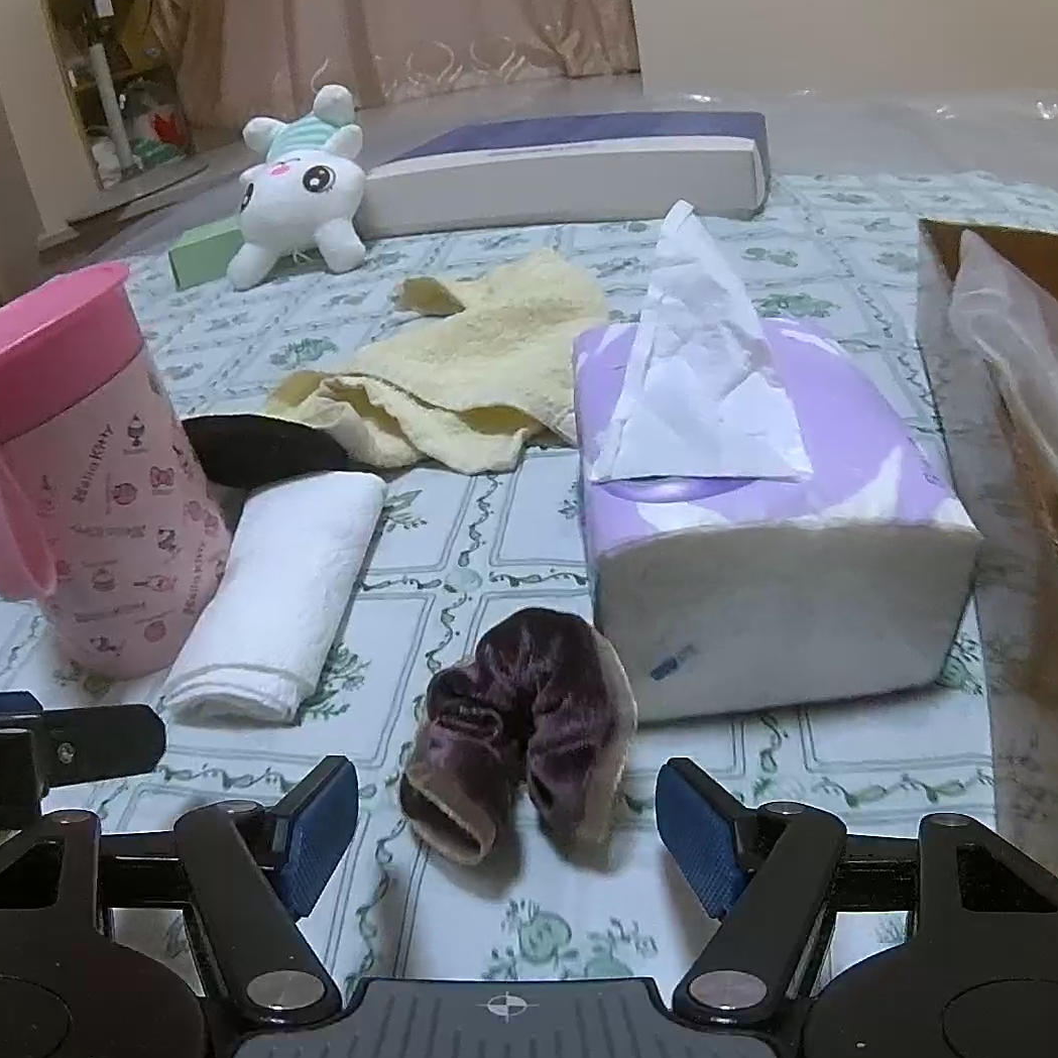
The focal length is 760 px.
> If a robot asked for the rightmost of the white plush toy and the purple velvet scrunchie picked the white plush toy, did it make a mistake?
yes
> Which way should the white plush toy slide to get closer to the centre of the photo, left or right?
right
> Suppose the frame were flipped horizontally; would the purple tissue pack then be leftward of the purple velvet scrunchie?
yes
